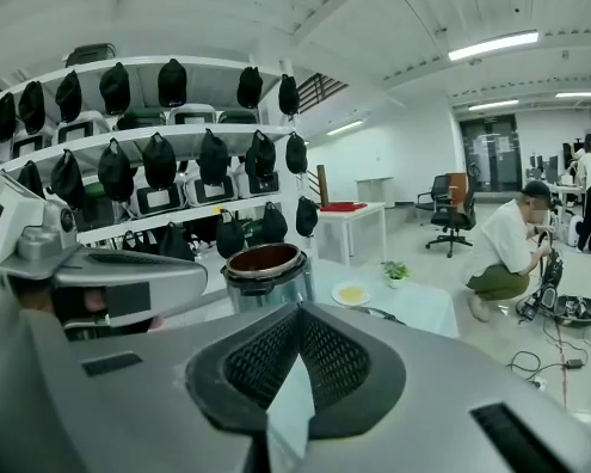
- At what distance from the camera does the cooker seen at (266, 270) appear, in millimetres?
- 436 millimetres
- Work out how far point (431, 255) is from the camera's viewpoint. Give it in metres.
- 2.062 metres
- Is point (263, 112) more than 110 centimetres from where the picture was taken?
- yep
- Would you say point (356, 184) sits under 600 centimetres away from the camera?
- yep
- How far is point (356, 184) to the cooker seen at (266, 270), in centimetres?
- 488.1 centimetres
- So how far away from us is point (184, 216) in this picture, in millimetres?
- 785 millimetres
